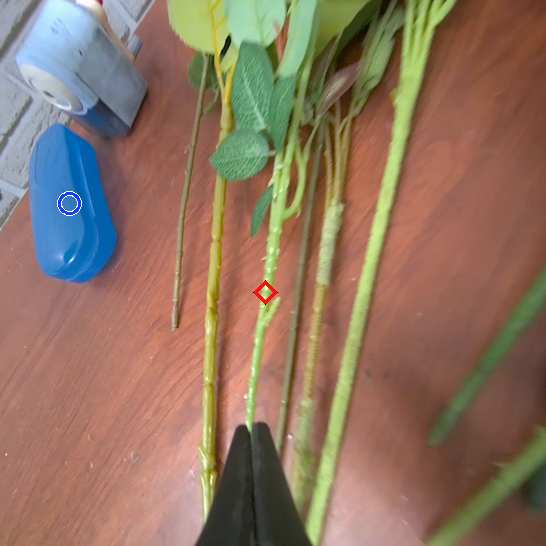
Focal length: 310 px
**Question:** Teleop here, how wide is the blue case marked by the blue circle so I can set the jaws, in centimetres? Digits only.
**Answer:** 6.2

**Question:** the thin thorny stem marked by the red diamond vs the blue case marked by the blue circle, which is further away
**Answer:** blue case

